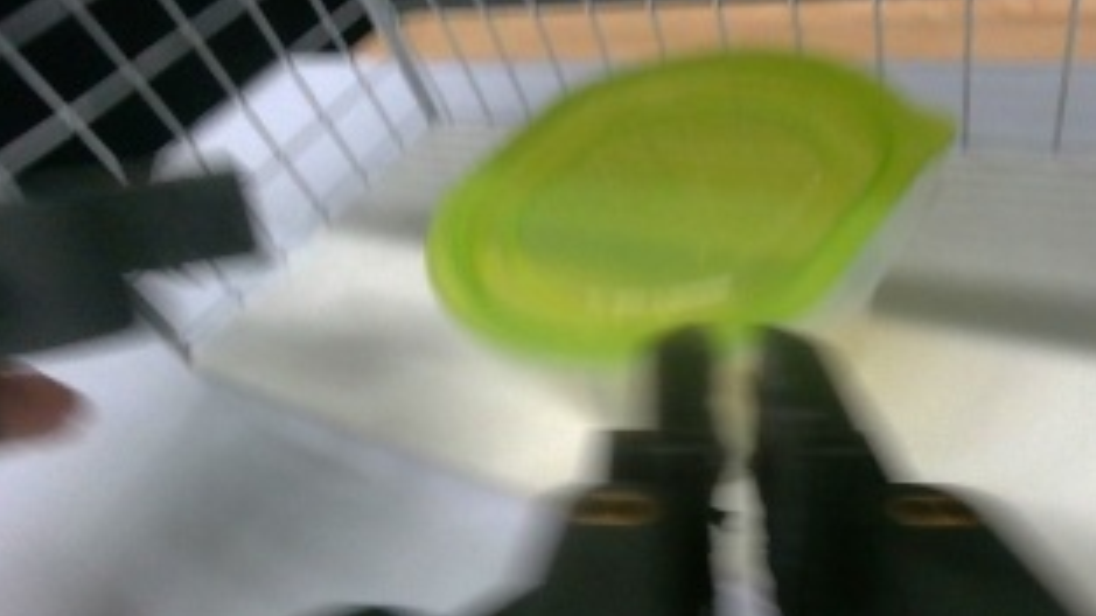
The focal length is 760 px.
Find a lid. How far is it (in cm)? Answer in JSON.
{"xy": [674, 201], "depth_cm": 16.6}
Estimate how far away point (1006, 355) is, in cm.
18.4
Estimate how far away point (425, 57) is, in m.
0.453
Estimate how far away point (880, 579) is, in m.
0.068
